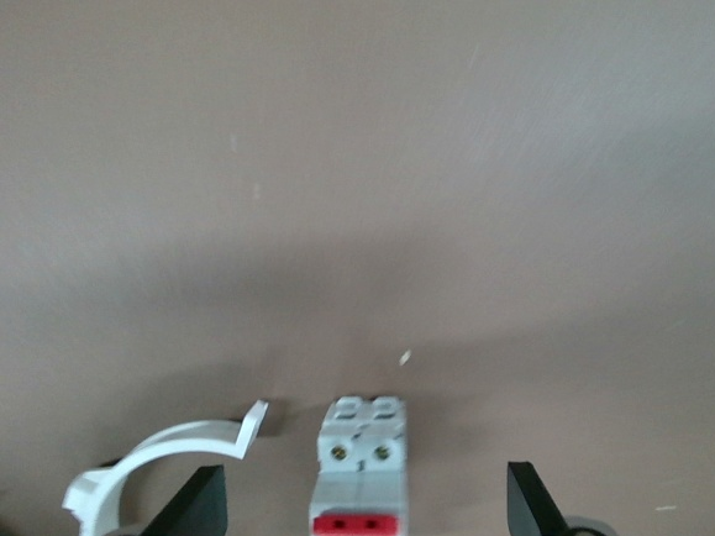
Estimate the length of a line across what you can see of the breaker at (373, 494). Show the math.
Actual size ~ 3.6 cm
Endpoints: (313, 494), (408, 494)
Size in pixels = 408 - 313 = 95 px
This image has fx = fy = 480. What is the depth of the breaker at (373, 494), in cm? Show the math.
Depth = focal length * actual size / size in pixels = 480 * 3.6 / 95 = 18.2 cm
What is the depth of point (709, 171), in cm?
21.3
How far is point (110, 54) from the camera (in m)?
0.21
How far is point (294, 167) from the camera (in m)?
0.21
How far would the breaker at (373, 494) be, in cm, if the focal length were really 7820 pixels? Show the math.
Depth = focal length * actual size / size in pixels = 7820 * 3.6 / 95 = 296.3 cm
